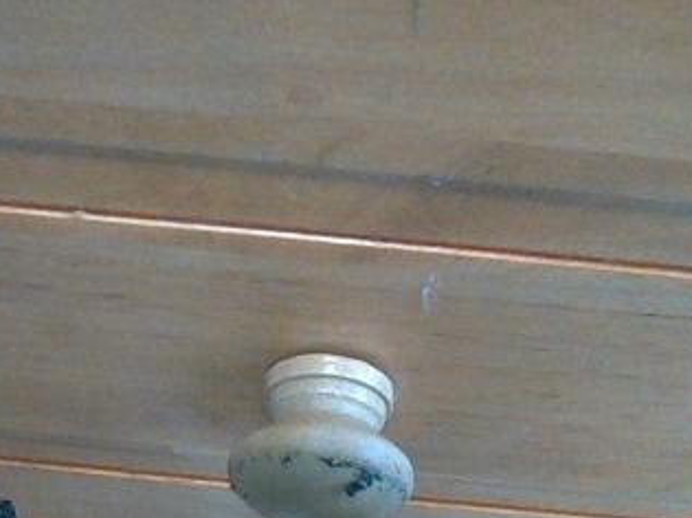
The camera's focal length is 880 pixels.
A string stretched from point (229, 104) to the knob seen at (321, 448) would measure 4 centimetres.
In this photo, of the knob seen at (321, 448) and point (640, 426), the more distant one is point (640, 426).
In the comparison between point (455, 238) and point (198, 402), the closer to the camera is point (455, 238).
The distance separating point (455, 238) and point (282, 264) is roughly 2 centimetres.
